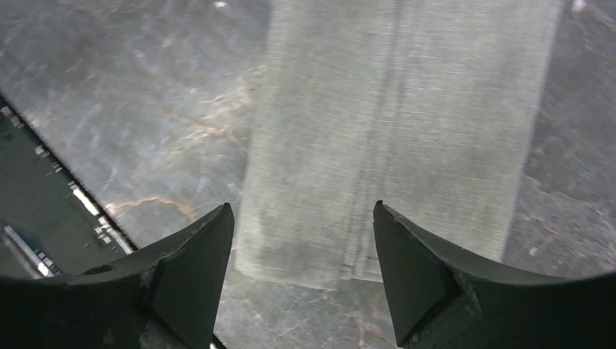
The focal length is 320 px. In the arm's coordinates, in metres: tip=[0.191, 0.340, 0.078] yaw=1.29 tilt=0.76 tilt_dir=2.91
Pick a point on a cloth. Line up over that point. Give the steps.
Cloth: at (401, 91)
Spot straight below the gripper: (309, 187)
Error right in the image ~ 0.061 m
Error up in the image ~ 0.064 m
Image right, in the arm's axes = (cos(yaw), sin(yaw)) = (cos(1.29), sin(1.29)) = (0.277, 0.961)
Image up, in the arm's axes = (-sin(yaw), cos(yaw)) = (-0.961, 0.277)
Move = error right * image right + error up * image up = 0.061 * (0.277, 0.961) + 0.064 * (-0.961, 0.277) = (-0.045, 0.076) m
Target = tip + move = (0.191, 0.340) + (-0.045, 0.076) = (0.146, 0.416) m
Distance to move = sqrt((-0.045)**2 + 0.076**2) = 0.088 m
Lined up before the move (within 0.02 m)? 0.088 >= 0.02, so no
